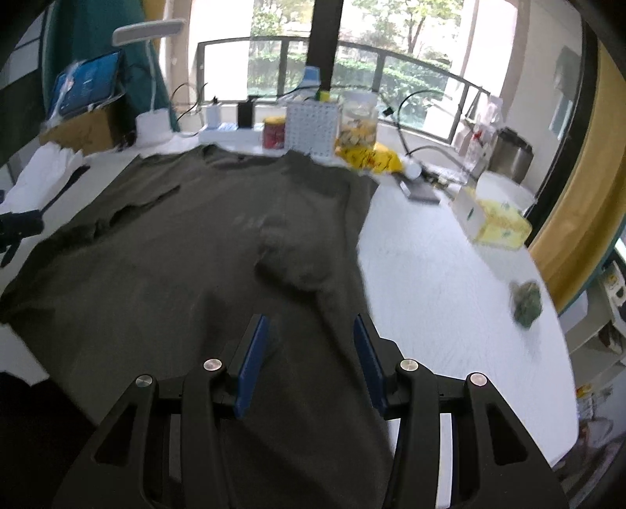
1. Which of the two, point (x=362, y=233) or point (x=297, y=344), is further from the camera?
Point (x=362, y=233)
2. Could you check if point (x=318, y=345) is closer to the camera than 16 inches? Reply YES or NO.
YES
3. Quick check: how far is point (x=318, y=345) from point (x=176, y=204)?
10.3 inches
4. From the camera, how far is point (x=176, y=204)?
11.4 inches
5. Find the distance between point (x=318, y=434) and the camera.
5.1 inches
